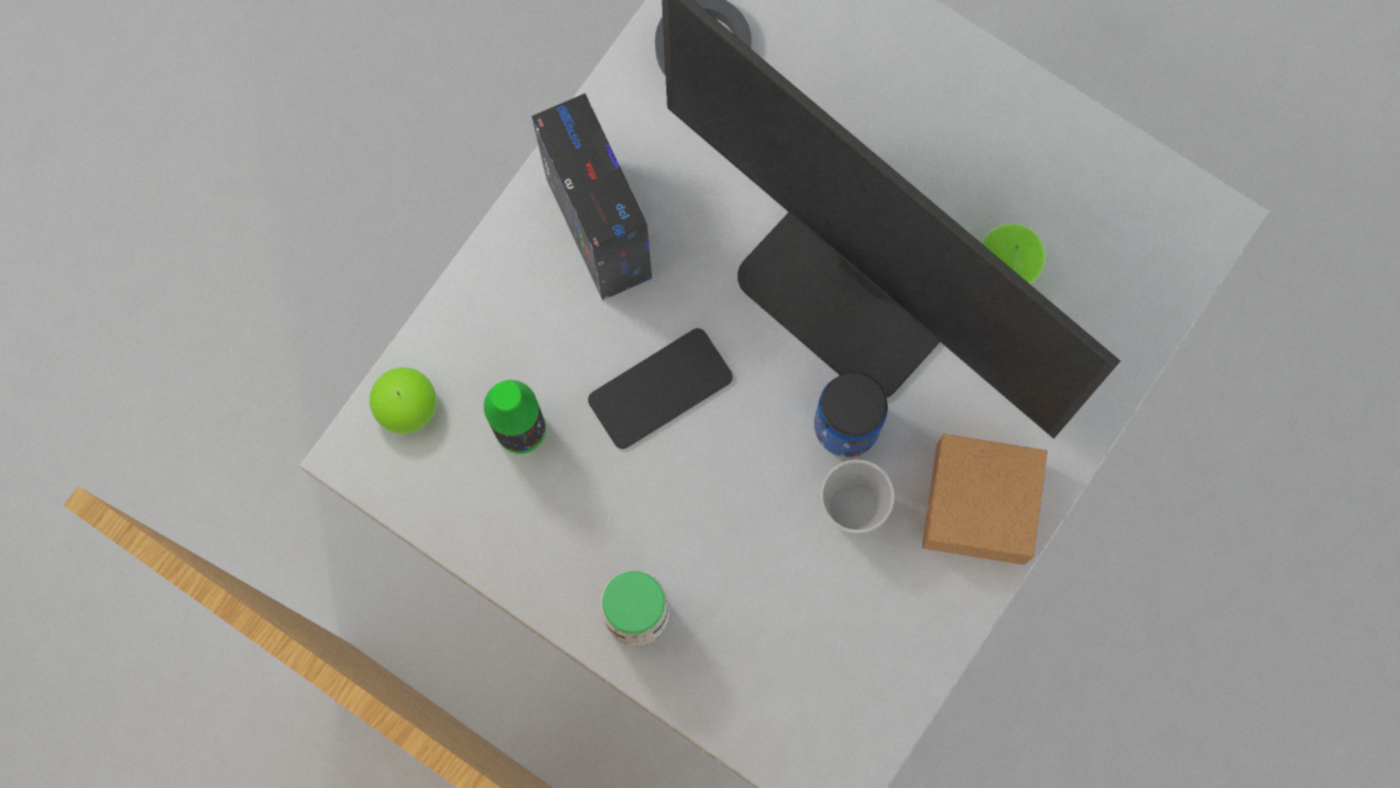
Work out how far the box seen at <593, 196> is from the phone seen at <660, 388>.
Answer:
0.26 m
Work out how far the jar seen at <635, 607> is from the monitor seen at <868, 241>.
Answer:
0.44 m
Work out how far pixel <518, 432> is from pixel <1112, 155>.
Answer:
0.73 m
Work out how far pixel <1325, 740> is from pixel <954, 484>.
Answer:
1.17 m
